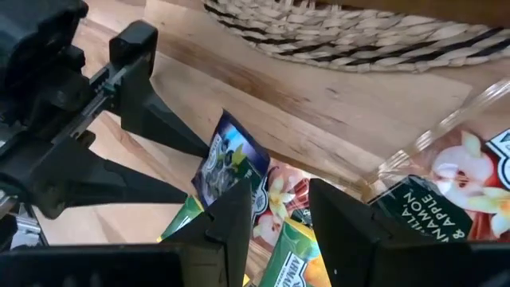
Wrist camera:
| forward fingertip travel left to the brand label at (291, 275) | 1.2 cm. |
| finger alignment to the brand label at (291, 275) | 0.6 cm right and 6.2 cm down. |
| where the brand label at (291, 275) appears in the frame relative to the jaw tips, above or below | Below. |
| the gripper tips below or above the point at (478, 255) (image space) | Above. |
